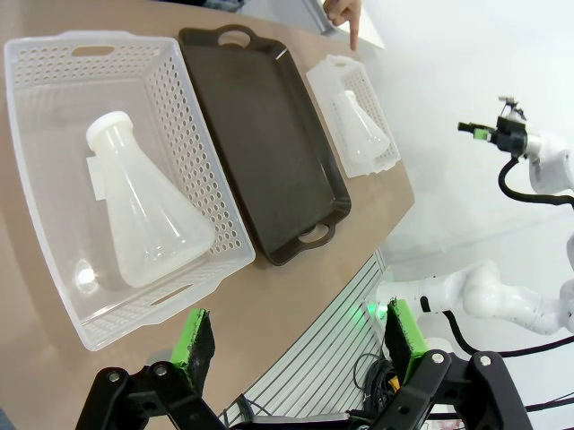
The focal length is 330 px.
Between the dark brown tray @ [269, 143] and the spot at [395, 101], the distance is 119 centimetres.
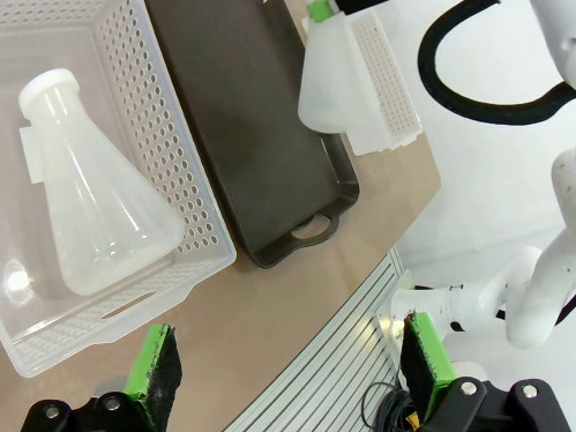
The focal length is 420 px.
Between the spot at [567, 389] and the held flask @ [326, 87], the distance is 169 centimetres.
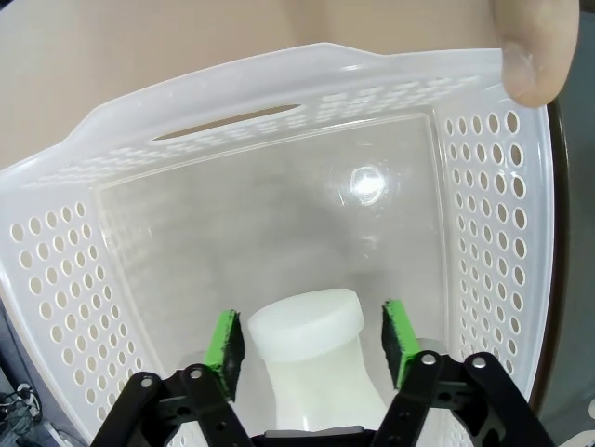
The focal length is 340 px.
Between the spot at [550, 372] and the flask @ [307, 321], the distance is 22 centimetres.
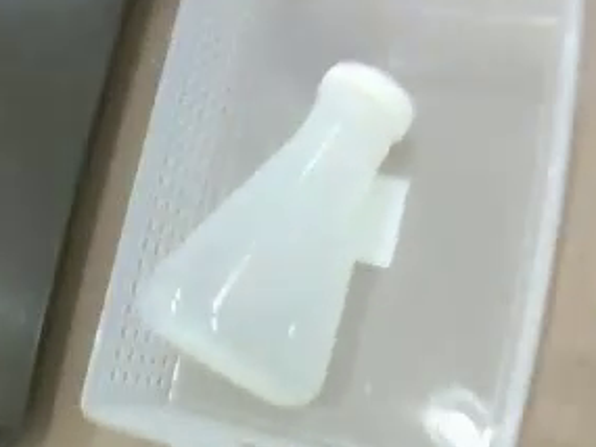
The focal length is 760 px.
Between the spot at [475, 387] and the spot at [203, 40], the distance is 24 centimetres.
